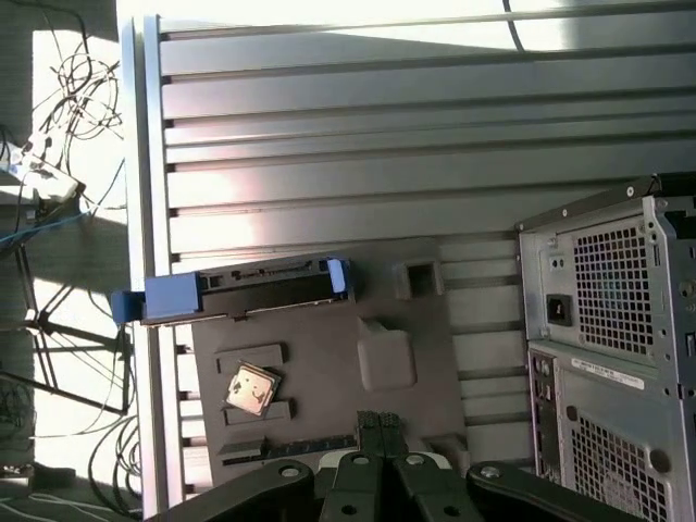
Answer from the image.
### 60 mm wide hole, the small square chip pass or not
Yes or no?
Yes.

### The small square chip seen at x=250, y=388 from the tray seen at x=327, y=348, distance?
Roughly 71 mm in a straight line.

